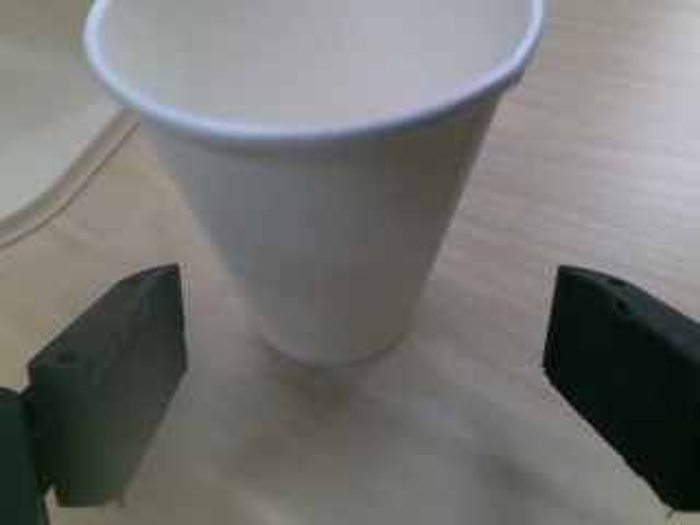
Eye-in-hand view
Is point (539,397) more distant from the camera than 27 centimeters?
Nope
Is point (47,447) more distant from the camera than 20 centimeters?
Nope
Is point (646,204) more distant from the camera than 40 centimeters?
Nope
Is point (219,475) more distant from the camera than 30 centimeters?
Nope
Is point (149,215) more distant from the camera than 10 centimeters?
Yep
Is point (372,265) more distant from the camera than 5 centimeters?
Yep
